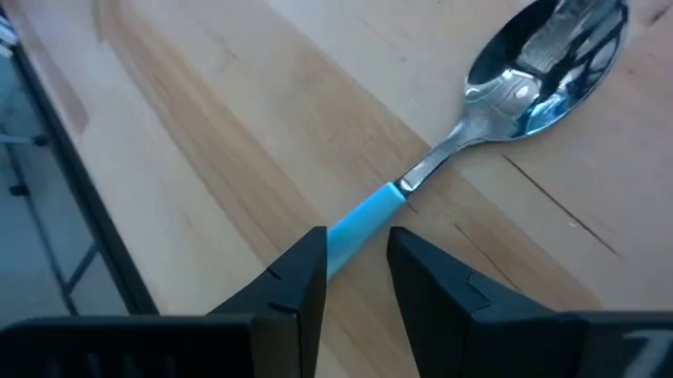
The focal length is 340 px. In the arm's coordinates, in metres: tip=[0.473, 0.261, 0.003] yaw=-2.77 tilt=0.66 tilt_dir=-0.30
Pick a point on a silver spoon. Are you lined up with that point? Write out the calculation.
Silver spoon: pixel (545, 61)
Spot straight below the gripper: (369, 247)
Offset right in the picture ≈ 0.050 m
Offset up in the picture ≈ 0.047 m
Picture right, in the arm's axes = (cos(yaw), sin(yaw)) = (cos(-2.77), sin(-2.77)) = (-0.932, -0.363)
Picture up, in the arm's axes = (-sin(yaw), cos(yaw)) = (0.363, -0.932)
Move = offset right · picture right + offset up · picture up = 0.050 · (-0.932, -0.363) + 0.047 · (0.363, -0.932) = (-0.030, -0.062) m
New position = tip + move = (0.473, 0.261) + (-0.030, -0.062) = (0.443, 0.199) m
Distance to move = √((-0.030)² + (-0.062)²) = 0.069 m
Lined up (within 0.02 m)? 0.069 ≥ 0.02, so no
